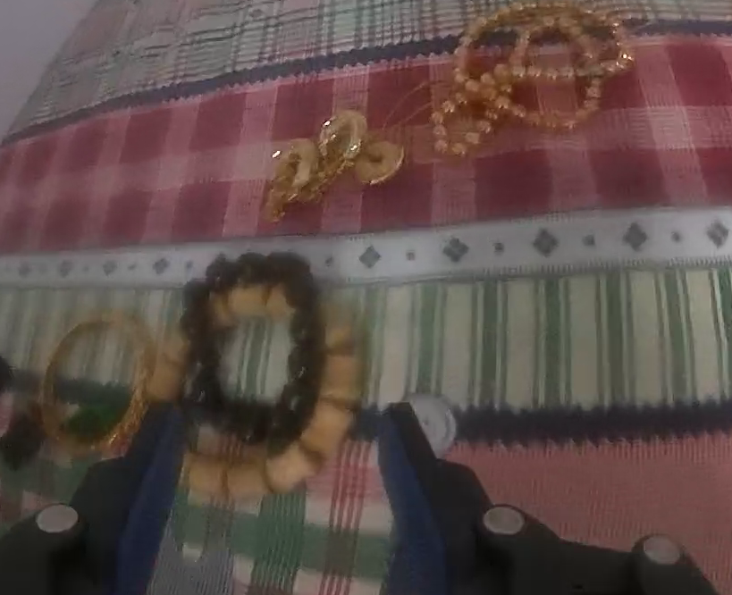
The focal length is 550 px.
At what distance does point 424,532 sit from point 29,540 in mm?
63

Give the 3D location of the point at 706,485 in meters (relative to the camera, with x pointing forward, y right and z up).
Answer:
(0.145, 0.112, -0.060)

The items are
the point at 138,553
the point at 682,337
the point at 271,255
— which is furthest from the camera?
the point at 271,255

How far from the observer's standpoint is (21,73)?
0.306 m

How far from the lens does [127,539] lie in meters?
0.074

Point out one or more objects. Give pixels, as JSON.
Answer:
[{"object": "stacked bead bracelets", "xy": [271, 375]}]

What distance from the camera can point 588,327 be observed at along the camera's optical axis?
17.2 centimetres

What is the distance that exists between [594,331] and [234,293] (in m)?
0.130

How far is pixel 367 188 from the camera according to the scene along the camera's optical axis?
21.5cm

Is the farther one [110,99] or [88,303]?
[110,99]

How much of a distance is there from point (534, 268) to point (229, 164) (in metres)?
0.142

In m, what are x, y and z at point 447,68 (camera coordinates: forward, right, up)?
(0.222, 0.038, 0.098)

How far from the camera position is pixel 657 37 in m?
0.195

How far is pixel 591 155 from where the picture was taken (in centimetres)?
19.0

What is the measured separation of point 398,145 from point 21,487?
9.31 inches

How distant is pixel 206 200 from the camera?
237mm

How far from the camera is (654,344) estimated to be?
0.164 metres

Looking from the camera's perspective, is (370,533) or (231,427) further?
(231,427)
